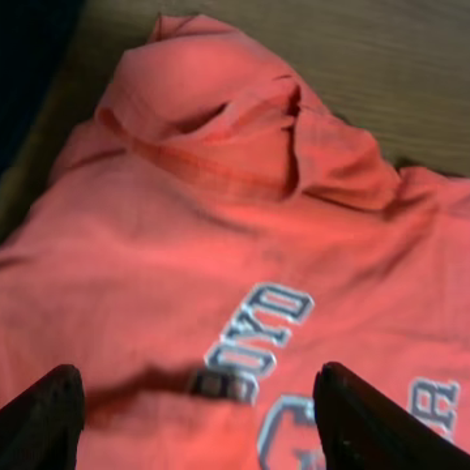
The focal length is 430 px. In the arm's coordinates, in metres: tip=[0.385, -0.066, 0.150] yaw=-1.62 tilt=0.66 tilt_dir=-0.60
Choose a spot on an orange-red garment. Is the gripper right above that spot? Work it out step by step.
Orange-red garment: at (227, 247)
Spot straight below the gripper: (95, 319)
Gap right in the picture ≈ 0.077 m
Gap up in the picture ≈ 0.042 m
Picture right, in the arm's axes = (cos(yaw), sin(yaw)) = (cos(-1.62), sin(-1.62)) = (-0.049, -0.999)
Picture up, in the arm's axes = (-sin(yaw), cos(yaw)) = (0.999, -0.049)
Move = gap right × picture right + gap up × picture up = 0.077 × (-0.049, -0.999) + 0.042 × (0.999, -0.049) = (0.038, -0.079) m
Goal = tip + move = (0.385, -0.066) + (0.038, -0.079) = (0.423, -0.145) m
Distance to move = √(0.038² + (-0.079)²) = 0.088 m
Lined up (within 0.02 m)? 0.088 ≥ 0.02, so no
